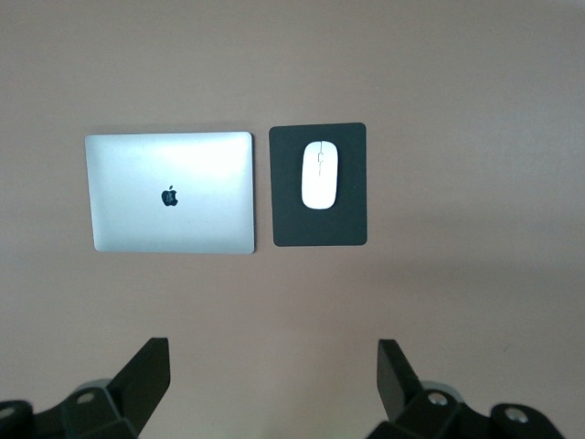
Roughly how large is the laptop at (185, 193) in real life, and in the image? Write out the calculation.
Physical span ≈ 30.4 cm
Endpoints: (90, 196), (252, 192)
Span in pixels = √((252 − 90)² + (196 − 192)²) = 162 px
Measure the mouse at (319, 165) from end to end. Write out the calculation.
Physical span ≈ 11.3 cm
Endpoints: (319, 141), (319, 208)
Span in pixels = 208 − 141 = 67 px
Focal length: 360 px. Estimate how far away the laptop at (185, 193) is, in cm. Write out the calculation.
Depth = focal length × physical span / span in pixels = 360 × 30.4 / 162 = 67.6 cm
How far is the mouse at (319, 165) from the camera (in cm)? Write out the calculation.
Depth = focal length × physical span / span in pixels = 360 × 11.3 / 67 = 60.7 cm
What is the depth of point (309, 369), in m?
0.665
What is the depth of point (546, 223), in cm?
59.0
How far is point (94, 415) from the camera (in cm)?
9.6
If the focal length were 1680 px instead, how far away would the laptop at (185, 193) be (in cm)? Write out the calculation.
Depth = focal length × physical span / span in pixels = 1680 × 30.4 / 162 = 315.3 cm
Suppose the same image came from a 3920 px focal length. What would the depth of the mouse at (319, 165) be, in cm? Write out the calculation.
Depth = focal length × physical span / span in pixels = 3920 × 11.3 / 67 = 661.1 cm
